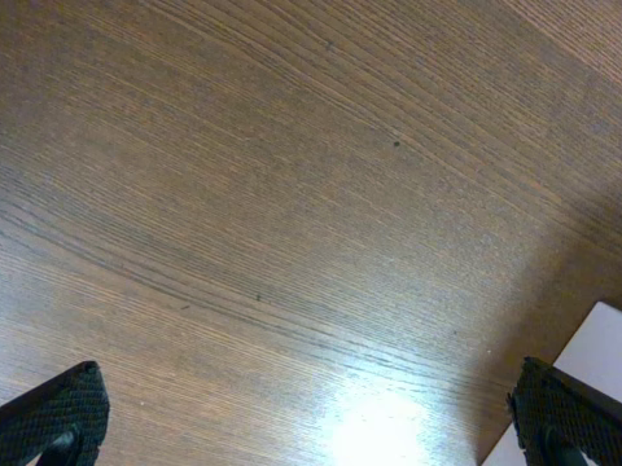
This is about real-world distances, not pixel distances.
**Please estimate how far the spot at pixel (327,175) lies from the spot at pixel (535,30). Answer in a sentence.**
Going straight from the spot at pixel (327,175) to the spot at pixel (535,30) covers 16.4 centimeters.

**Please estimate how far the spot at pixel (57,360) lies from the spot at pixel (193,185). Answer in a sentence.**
Going straight from the spot at pixel (57,360) to the spot at pixel (193,185) covers 15.9 centimeters.

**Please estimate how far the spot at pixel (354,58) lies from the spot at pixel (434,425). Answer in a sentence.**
Going straight from the spot at pixel (354,58) to the spot at pixel (434,425) covers 30.1 centimeters.

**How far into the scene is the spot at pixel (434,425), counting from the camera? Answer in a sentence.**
Along the camera's viewing axis, the spot at pixel (434,425) is 35.9 centimeters out.

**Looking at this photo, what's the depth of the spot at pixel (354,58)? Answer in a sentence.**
Measured from the camera, the spot at pixel (354,58) is 25.9 centimeters away.

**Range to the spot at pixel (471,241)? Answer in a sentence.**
Along the camera's viewing axis, the spot at pixel (471,241) is 30.8 centimeters out.

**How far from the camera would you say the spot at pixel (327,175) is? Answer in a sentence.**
The spot at pixel (327,175) has a depth from the camera of 27.9 centimeters.

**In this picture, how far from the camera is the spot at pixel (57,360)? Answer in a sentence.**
The distance from the camera to the spot at pixel (57,360) is 29.3 centimeters.

